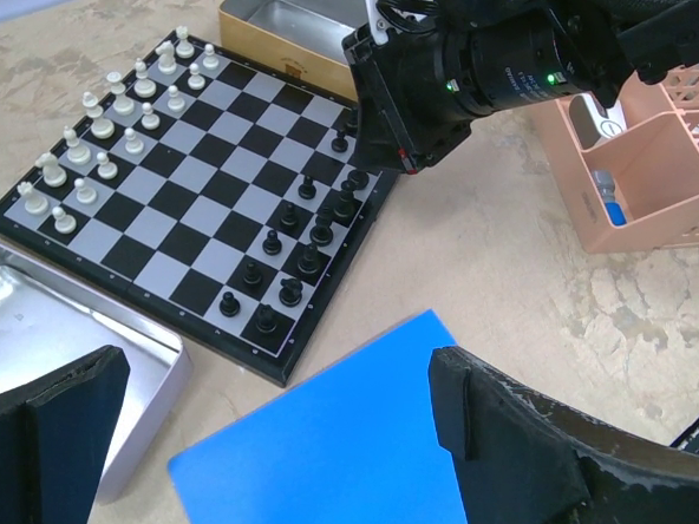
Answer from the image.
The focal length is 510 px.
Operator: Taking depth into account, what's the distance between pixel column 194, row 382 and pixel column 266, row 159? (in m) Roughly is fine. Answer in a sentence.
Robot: It's about 0.21 metres.
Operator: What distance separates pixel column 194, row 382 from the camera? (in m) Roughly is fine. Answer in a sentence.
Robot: The depth is 0.37 metres.
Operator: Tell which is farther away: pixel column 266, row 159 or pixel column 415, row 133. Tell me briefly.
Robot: pixel column 266, row 159
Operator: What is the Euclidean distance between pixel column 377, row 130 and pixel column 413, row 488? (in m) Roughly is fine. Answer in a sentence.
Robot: It comes to 0.25 metres.
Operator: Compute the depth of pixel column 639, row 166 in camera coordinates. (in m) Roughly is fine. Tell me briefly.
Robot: About 0.47 metres.
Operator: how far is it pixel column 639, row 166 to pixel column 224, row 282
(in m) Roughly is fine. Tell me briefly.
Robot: About 0.38 metres, straight-line.
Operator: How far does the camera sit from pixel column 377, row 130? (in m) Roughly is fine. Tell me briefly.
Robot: Around 0.38 metres.
